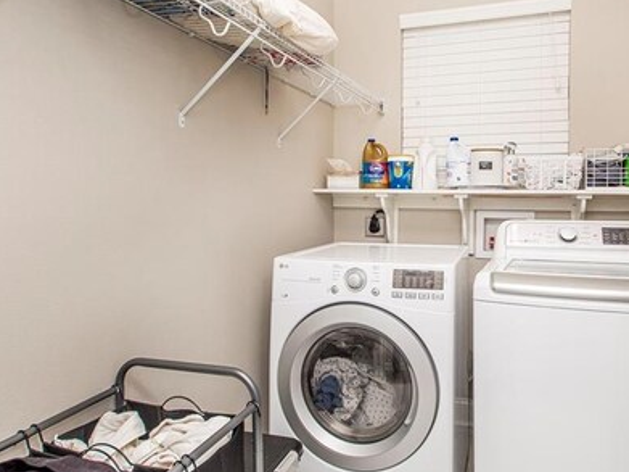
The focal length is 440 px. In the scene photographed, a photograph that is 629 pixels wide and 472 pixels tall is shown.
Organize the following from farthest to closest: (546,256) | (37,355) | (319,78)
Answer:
(319,78) > (546,256) > (37,355)

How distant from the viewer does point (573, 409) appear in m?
1.23

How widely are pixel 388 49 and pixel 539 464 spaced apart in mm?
2040

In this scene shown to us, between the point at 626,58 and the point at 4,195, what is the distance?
239cm

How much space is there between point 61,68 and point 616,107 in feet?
7.17

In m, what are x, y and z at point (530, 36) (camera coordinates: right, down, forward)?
(1.10, -1.01, 2.03)

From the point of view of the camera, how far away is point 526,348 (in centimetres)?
128

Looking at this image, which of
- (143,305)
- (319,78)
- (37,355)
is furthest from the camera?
(319,78)

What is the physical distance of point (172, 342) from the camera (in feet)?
4.80

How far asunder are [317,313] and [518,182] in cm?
108

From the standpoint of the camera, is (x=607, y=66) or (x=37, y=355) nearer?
(x=37, y=355)

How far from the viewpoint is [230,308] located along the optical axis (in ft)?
5.66

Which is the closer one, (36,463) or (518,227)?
(36,463)

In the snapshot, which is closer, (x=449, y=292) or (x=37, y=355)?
(x=37, y=355)

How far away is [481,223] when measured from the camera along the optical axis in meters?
2.17

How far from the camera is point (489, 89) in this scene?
84.5 inches

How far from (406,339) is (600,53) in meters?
1.68

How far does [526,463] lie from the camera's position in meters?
1.31

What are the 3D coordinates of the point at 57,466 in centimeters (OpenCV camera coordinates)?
(-44, 40, 88)

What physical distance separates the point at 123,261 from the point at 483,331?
1.06m

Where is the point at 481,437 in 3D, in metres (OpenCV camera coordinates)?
(0.53, 0.63, 1.37)

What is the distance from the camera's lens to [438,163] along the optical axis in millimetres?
2169

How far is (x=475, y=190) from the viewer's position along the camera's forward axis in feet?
6.43
